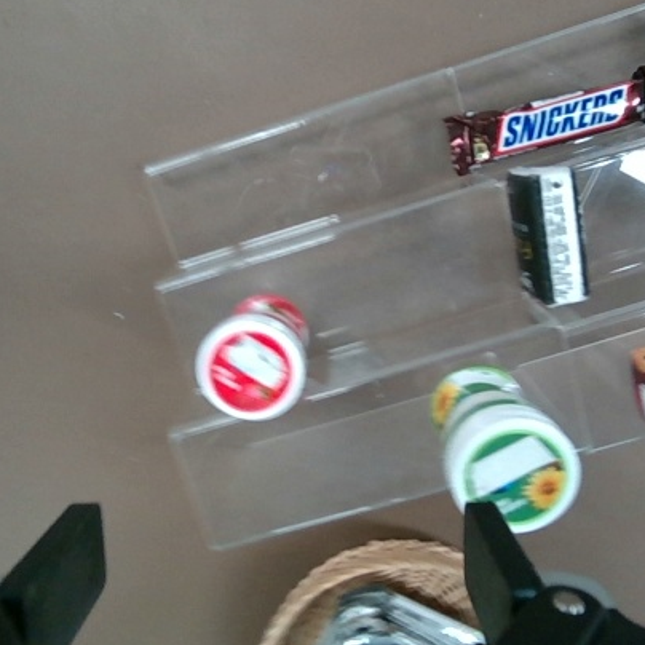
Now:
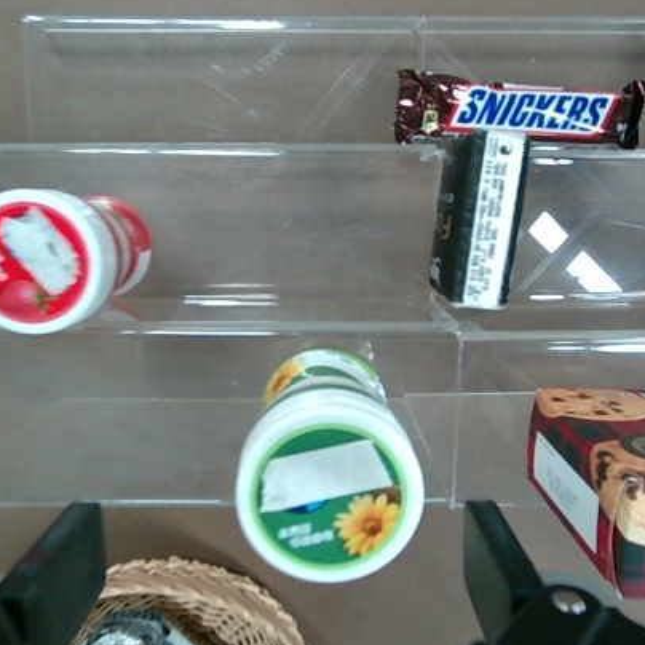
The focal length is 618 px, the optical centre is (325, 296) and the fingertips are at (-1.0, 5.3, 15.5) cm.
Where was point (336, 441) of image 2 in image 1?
[509, 441]
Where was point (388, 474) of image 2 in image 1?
[551, 453]
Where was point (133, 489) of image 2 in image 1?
[355, 501]
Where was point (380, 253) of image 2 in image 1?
[476, 273]
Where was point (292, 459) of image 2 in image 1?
[485, 460]
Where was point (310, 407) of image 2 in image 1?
[486, 425]
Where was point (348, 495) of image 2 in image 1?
[527, 473]
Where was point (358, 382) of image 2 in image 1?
[502, 390]
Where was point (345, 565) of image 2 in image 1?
[539, 517]
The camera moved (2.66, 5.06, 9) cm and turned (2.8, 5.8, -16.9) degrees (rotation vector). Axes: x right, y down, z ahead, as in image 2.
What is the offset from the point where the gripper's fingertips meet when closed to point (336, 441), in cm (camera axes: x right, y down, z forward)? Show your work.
In image 1: (509, 441)
Lens distortion: small
Corrected for the turn = (509, 441) rotated by (-2.8, -5.8, 16.9) degrees = (392, 508)
Parallax in y = 508 - 441 = 67 px
Pixels from centre = 508 - 296 = 212 px
Depth = (focal length * move down - pixels from centre * move ahead) / parallax = (618 * 5.06 - 212 * 9) / 67 = (3127.08 - 1908) / 67 = 1219.08 / 67 = 18.2 cm
Right of the camera = (x - centre x) * depth / focal length = (336 - 325) * 18.2 / 618 = 0.3 cm
Down from the camera = (y - centre y) * depth / focal length = (441 - 296) * 18.2 / 618 = 4.3 cm
Offset = (right, down, depth) - fingertips = (0.3, 4.3, 18.2) - (-1.0, 5.3, 15.5) = (1.3, -1.0, 2.7) cm
If I closed now, would that point be between the fingertips? no
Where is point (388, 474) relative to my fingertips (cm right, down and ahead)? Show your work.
In image 1: (551, 453)
Lens distortion: small
Corrected for the turn = (551, 453) rotated by (-2.8, -5.8, 16.9) degrees = (428, 530)
Parallax in y = 530 - 474 = 56 px
Pixels from centre = 530 - 296 = 234 px
Depth = (focal length * move down - pixels from centre * move ahead) / parallax = (618 * 5.06 - 234 * 9) / 56 = (3127.08 - 2106) / 56 = 1021.08 / 56 = 18.2 cm
Right of the camera = (x - centre x) * depth / focal length = (388 - 325) * 18.2 / 618 = 1.9 cm
Down from the camera = (y - centre y) * depth / focal length = (474 - 296) * 18.2 / 618 = 5.2 cm
Offset = (right, down, depth) - fingertips = (1.9, 5.2, 18.2) - (-1.0, 5.3, 15.5) = (2.9, -0.1, 2.7) cm
If I closed now, would that point be between the fingertips? no
